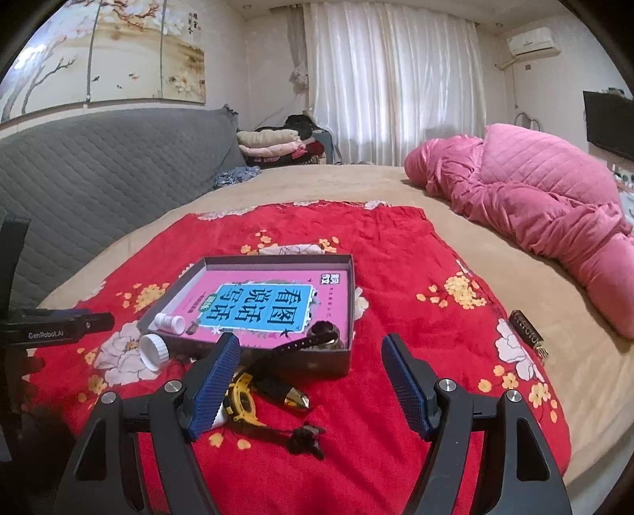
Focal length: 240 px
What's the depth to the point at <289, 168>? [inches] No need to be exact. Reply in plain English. The point at <289, 168> sits 68 in from the camera.
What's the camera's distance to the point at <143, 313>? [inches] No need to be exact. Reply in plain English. Looking through the camera, the point at <143, 313> is about 13 in away.
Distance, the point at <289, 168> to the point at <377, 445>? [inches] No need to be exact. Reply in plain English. Straight-line distance, the point at <289, 168> to the point at <377, 445>: 72 in.
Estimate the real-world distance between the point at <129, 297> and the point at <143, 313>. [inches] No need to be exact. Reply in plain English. A string stretched from the point at <129, 297> to the point at <143, 313> would measure 4 in.
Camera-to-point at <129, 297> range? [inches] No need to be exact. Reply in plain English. The image puts the point at <129, 297> at a depth of 16 in.
